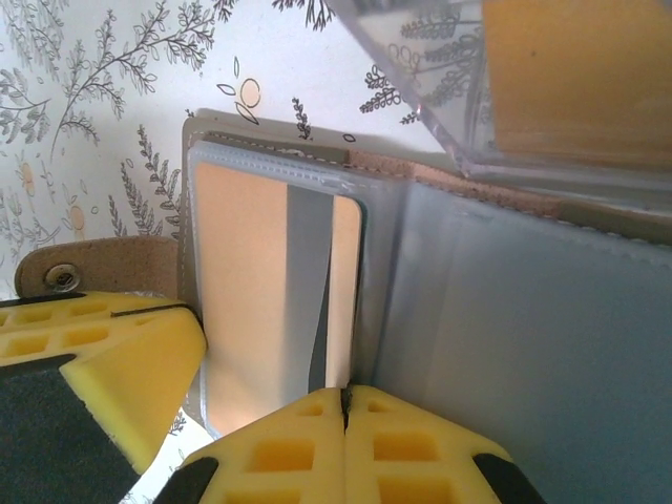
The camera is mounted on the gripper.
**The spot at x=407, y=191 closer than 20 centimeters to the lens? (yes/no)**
Yes

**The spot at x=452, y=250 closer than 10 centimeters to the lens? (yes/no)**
Yes

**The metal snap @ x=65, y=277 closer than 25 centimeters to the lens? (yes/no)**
Yes

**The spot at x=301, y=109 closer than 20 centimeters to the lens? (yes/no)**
Yes

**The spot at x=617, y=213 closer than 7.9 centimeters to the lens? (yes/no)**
Yes

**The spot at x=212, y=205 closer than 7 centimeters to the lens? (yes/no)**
No

